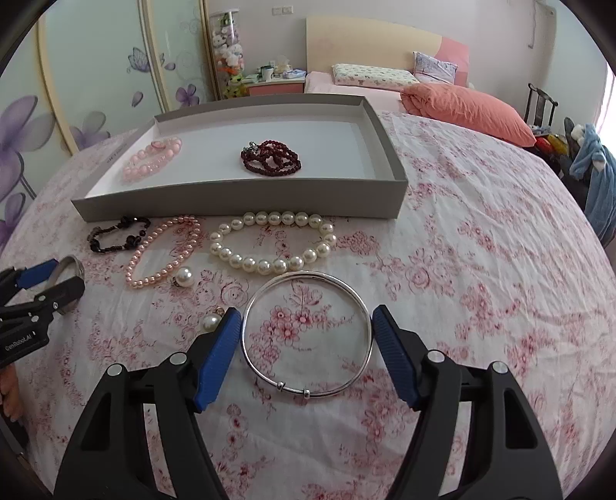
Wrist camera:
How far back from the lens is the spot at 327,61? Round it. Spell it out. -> one hundred fifty-two centimetres
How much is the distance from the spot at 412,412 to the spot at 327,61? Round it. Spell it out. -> two hundred nineteen centimetres
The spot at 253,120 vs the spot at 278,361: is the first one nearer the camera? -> no
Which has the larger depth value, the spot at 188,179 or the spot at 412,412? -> the spot at 188,179
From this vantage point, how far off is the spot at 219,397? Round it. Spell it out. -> ten centimetres
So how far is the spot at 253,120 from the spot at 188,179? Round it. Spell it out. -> fourteen centimetres
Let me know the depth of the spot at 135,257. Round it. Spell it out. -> fifteen centimetres
